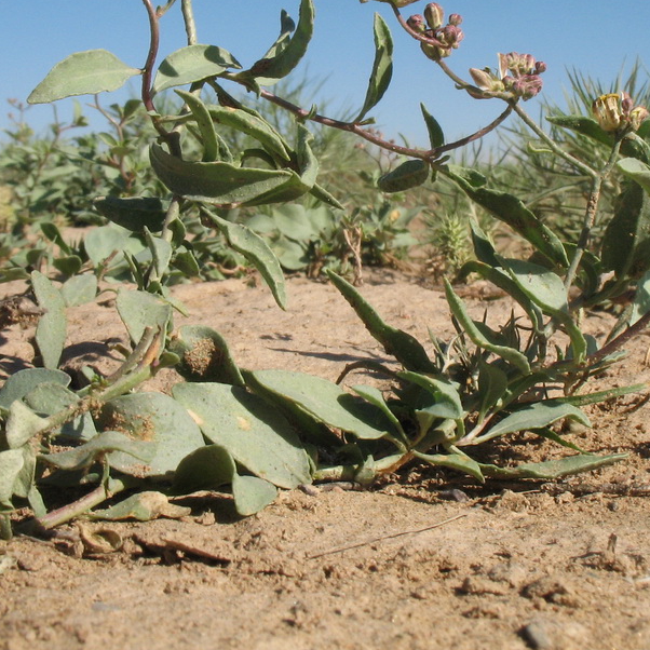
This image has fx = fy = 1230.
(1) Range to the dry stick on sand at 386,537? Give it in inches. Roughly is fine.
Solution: 14 inches from the camera.
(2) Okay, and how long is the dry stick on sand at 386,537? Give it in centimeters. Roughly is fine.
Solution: My estimate is 5 centimeters.
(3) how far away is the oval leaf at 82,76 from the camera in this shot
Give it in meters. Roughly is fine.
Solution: It's 0.36 meters away.
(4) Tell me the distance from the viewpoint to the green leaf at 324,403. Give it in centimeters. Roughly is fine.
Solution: I'd say 38 centimeters.
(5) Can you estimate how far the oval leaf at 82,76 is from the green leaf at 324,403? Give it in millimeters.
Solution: It comes to 122 millimeters.
